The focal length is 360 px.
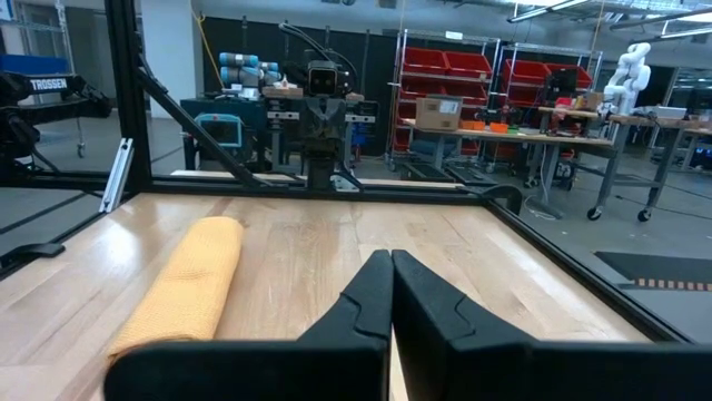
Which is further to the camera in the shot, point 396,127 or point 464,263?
point 396,127

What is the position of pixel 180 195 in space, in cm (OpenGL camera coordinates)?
(-33.6, 1.4, -68.7)

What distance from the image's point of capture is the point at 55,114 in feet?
2.51

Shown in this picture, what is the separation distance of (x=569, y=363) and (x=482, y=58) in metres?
3.99

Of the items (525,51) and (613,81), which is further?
(525,51)

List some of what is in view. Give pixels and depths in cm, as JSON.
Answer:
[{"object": "towel", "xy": [184, 290], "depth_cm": 36.2}]

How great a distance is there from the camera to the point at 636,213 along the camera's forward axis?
3247 mm

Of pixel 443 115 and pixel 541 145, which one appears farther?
pixel 541 145

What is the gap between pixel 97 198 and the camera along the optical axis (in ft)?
2.32

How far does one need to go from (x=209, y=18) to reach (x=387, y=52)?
193.8 centimetres

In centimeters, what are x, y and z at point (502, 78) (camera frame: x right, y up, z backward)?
(151.5, 129.2, -374.5)

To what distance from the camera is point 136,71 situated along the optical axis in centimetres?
66.4

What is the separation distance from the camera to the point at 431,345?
2.65 inches

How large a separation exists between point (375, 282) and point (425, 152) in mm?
3363

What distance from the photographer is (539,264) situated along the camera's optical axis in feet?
1.75

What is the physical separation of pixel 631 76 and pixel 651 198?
1.23 metres

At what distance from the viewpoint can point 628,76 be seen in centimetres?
261.2

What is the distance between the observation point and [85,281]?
15.68 inches
